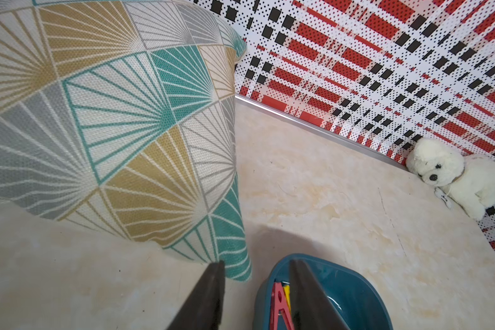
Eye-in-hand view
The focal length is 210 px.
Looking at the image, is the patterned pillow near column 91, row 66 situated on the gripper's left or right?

From what I can see, left.

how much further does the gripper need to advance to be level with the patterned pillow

About 11.1 centimeters, forward only.

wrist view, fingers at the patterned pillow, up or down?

Nudge it up.

